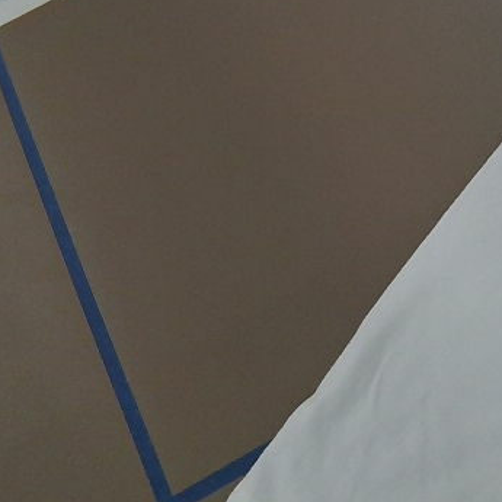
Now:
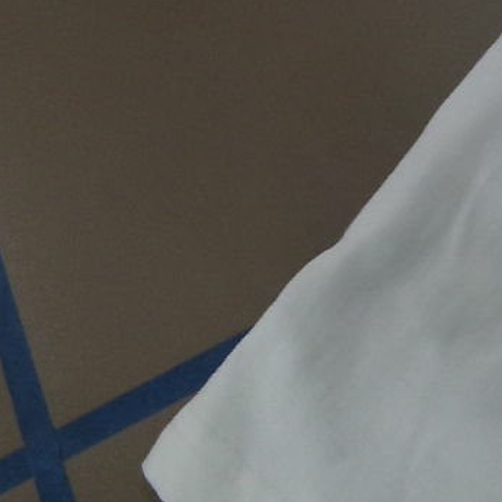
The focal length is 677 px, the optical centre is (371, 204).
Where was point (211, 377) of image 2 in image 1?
[252, 468]
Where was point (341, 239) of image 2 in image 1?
[315, 393]
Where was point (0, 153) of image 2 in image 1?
[131, 344]
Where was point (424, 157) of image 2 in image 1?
[357, 347]
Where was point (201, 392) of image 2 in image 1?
[247, 475]
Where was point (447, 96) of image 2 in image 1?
[369, 312]
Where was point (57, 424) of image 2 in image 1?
[174, 493]
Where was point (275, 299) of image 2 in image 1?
[282, 425]
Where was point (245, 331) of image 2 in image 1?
[268, 443]
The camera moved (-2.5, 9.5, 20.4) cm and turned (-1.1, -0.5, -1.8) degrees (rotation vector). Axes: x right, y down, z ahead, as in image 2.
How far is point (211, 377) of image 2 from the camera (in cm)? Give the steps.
Match in image 1: (252, 468)
Lens distortion: small
Corrected for the turn = (252, 468) rotated by (1.1, 0.5, 1.8) degrees = (251, 449)
Disparity in y = 449 - 377 = 72 px
Pixels from centre = 449 - 204 = 245 px
Depth = (focal length · move down - pixels from centre · move ahead) / disparity = (677 · 9.5 - 245 · 20.4) / 72 = (6431.5 - 4998) / 72 = 1433.5 / 72 = 19.9 cm
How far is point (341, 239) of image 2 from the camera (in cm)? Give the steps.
Match in image 1: (315, 393)
Lens distortion: small
Corrected for the turn = (315, 393) rotated by (1.1, 0.5, 1.8) degrees = (316, 377)
Disparity in y = 377 - 239 = 138 px
Pixels from centre = 377 - 204 = 173 px
Depth = (focal length · move down - pixels from centre · move ahead) / disparity = (677 · 9.5 - 173 · 20.4) / 138 = (6431.5 - 3529.2) / 138 = 2902.3 / 138 = 21.0 cm
